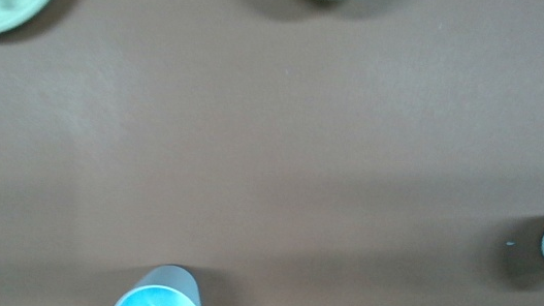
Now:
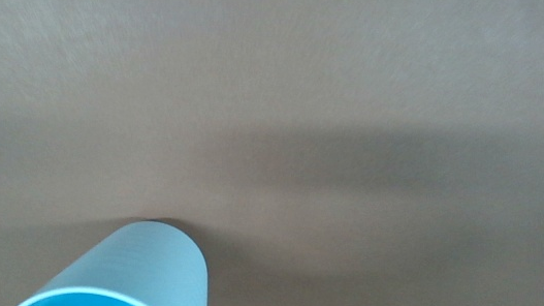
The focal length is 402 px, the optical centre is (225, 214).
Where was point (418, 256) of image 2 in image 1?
[316, 282]
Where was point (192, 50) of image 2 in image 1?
[187, 185]
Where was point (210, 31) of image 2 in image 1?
[195, 176]
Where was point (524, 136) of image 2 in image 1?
[361, 216]
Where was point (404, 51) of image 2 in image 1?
[291, 179]
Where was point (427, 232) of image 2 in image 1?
[319, 268]
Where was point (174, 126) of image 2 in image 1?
[180, 222]
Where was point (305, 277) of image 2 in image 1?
[255, 297]
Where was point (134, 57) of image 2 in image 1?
[159, 190]
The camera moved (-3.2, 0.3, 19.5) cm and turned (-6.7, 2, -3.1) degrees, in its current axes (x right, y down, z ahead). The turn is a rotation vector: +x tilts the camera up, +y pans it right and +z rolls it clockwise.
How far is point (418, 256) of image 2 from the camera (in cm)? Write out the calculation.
In image 1: (316, 282)
Lens distortion: small
Corrected for the turn = (316, 282) rotated by (6.7, -2, 3.1) degrees = (298, 238)
Parallax in x = 298 − 418 = -120 px
Pixels from centre = 298 − 225 = 73 px
Depth = (focal length × move right − pixels from centre × move ahead) / parallax = (402 × (-3.2) − 73 × 19.5) / (-120) = (-1286.4 − 1423.5) / (-120) = -2709.9 / (-120) = 22.6 cm
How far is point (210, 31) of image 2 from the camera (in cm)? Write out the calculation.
In image 1: (195, 176)
Lens distortion: small
Corrected for the turn = (195, 176) rotated by (6.7, -2, 3.1) degrees = (184, 126)
Parallax in y = 126 − 31 = 95 px
Pixels from centre = 126 − 214 = -88 px
Depth = (focal length × move down − pixels from centre × move ahead) / parallax = (402 × 0.3 − (-88) × 19.5) / 95 = (120.6 − (-1716)) / 95 = 1836.6 / 95 = 19.3 cm
